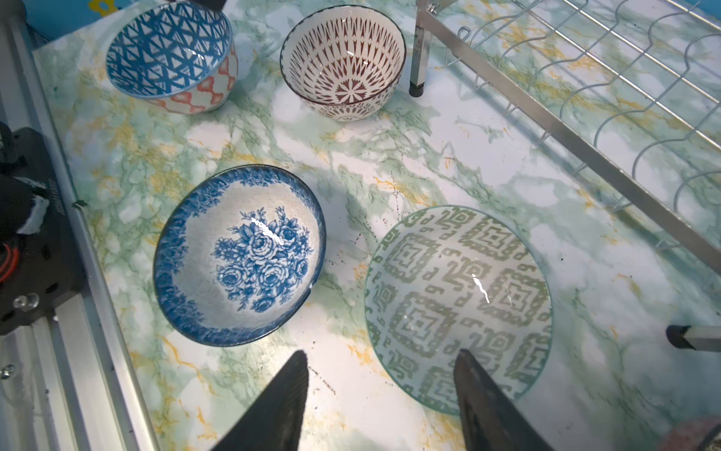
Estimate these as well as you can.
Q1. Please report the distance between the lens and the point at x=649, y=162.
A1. 10.0 inches

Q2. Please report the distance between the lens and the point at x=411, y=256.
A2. 8.9 inches

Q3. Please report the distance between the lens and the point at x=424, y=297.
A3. 8.5 inches

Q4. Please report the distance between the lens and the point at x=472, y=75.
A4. 11.6 inches

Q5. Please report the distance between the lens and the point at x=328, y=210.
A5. 9.6 inches

